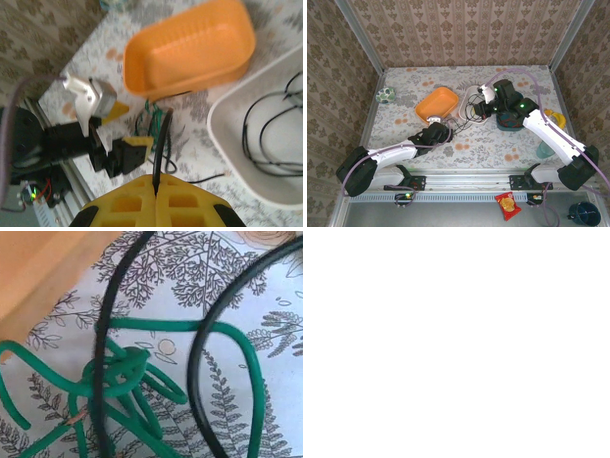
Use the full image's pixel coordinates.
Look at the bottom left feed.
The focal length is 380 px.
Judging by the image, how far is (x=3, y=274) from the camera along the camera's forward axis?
0.504 feet

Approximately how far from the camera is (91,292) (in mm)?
163

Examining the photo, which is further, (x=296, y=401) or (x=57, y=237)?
(x=296, y=401)

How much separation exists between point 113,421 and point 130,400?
1.0 centimetres

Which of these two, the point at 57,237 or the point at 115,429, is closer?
the point at 57,237

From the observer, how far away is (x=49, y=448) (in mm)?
138

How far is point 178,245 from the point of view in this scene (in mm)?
181

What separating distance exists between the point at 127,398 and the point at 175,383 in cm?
2.3

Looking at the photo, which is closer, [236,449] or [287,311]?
[236,449]

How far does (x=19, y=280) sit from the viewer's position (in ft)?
0.286

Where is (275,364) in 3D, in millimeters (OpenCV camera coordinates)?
(53, 9, 171)

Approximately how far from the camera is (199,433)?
153 mm

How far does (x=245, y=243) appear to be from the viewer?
0.622ft

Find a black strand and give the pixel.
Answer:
[100,327]

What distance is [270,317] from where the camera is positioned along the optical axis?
0.178 metres

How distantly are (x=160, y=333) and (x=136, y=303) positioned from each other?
0.65 inches

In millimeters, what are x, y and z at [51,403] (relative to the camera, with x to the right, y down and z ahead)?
(-39, 23, 143)

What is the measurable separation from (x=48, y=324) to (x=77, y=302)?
0.61 inches
